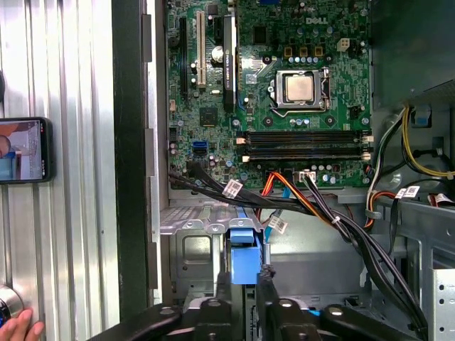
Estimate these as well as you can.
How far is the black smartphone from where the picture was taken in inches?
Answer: From the lens, the black smartphone is about 13.3 in away.
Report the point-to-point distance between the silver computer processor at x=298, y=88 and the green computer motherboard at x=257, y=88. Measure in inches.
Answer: distance from the silver computer processor at x=298, y=88 to the green computer motherboard at x=257, y=88 is roughly 1.9 in
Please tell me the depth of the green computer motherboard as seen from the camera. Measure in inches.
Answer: The image puts the green computer motherboard at a depth of 13.3 in.
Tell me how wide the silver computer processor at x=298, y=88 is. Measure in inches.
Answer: For the silver computer processor at x=298, y=88, the width is 1.3 in.
